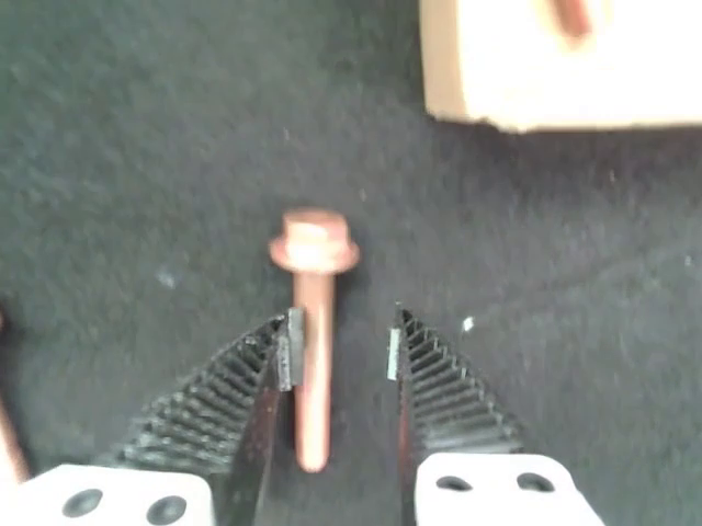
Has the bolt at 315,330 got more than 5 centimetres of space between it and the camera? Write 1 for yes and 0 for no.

1

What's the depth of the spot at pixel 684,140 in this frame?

~11.0 centimetres

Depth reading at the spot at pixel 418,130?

~10.9 centimetres

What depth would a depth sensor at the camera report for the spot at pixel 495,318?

~12.2 centimetres

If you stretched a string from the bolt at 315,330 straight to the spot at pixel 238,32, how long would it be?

~6.7 centimetres

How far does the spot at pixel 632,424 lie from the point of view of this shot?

~13.2 centimetres

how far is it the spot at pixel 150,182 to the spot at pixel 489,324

~8.6 centimetres

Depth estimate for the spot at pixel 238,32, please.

~10.3 centimetres

